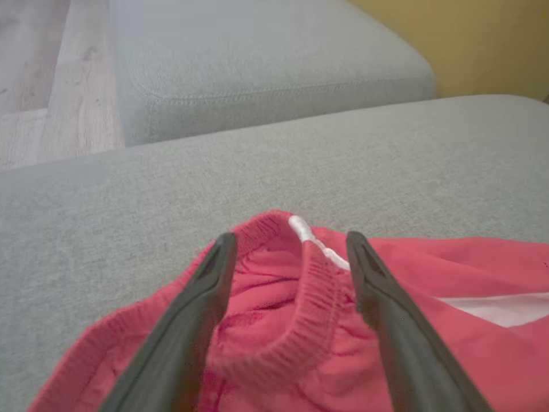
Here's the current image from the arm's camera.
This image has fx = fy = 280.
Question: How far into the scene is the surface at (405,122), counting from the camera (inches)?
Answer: It's roughly 12.1 inches from the lens.

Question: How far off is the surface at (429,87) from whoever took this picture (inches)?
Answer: 20.6 inches, roughly.

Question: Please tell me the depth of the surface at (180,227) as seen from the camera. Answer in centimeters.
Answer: About 18.4 centimeters.

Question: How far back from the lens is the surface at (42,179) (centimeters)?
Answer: About 21.2 centimeters.

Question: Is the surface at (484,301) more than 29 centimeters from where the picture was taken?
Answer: No

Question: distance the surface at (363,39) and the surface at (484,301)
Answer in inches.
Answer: Best guess: 20.0 inches.

